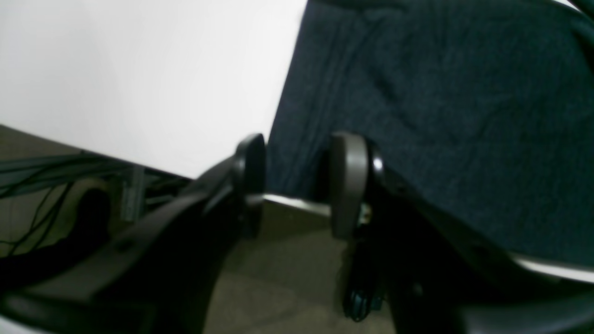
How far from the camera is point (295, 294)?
0.92 meters

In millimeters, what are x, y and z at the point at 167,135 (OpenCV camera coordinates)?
(-69, -18, 129)

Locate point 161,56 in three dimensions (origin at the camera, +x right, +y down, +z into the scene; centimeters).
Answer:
(-7.1, -5.8, 12.7)

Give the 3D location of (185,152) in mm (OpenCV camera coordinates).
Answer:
(-59, -9, 129)

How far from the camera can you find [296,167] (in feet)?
0.43

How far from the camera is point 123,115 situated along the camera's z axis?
128 mm

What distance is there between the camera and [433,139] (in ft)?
0.43

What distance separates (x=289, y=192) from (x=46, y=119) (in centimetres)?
13.2

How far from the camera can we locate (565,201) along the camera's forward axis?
124 millimetres

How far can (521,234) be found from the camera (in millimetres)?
125

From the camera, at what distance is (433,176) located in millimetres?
129

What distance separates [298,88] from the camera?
0.418 ft

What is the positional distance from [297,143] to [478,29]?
0.356 feet

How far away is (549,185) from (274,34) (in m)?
0.16

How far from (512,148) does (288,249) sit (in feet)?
2.85

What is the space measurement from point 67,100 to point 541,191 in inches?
9.68

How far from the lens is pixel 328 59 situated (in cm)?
12.6

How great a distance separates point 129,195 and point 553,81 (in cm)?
107.8
